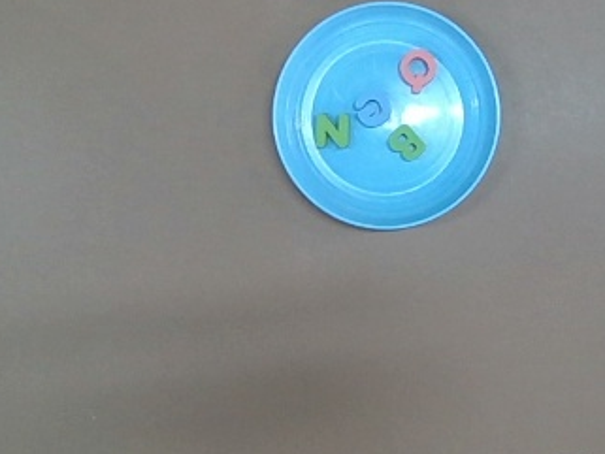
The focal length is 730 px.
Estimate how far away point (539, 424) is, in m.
0.658
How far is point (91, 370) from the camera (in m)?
0.672
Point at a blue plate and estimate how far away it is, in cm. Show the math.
Location: (385, 97)
Edge pixels: (274, 115), (500, 115)
Size in pixels = 500 - 274 = 226 px
True size ≈ 19.7 cm
Distance = focal length · true size / size in pixels = 730 · 19.7 / 226 = 63.6 cm
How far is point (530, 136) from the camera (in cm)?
65.3
